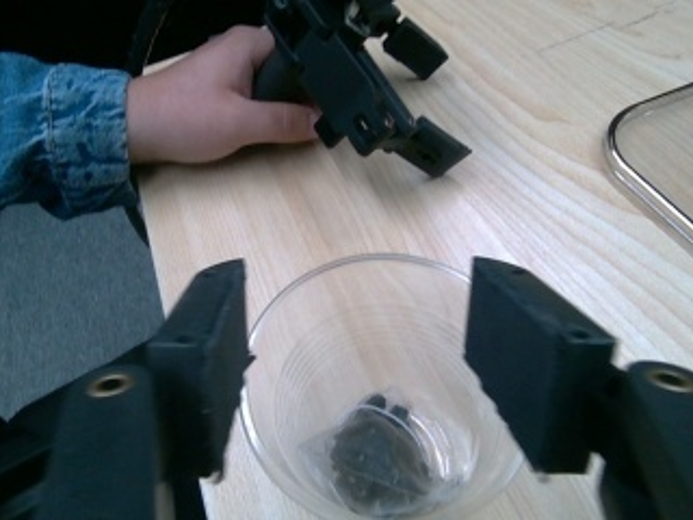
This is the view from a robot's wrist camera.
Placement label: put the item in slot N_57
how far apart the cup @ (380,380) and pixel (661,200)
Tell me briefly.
I'd say 17.1 centimetres.
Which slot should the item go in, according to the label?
Slot N_57
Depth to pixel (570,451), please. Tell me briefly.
It's 7.7 centimetres away.
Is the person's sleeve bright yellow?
No, it's blue
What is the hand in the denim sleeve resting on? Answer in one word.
Table
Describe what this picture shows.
A black gripper's jaws are on either side of a clear plastic cup with a dark packet inside, on a light wooden table where a person in a denim sleeve holds another black device.
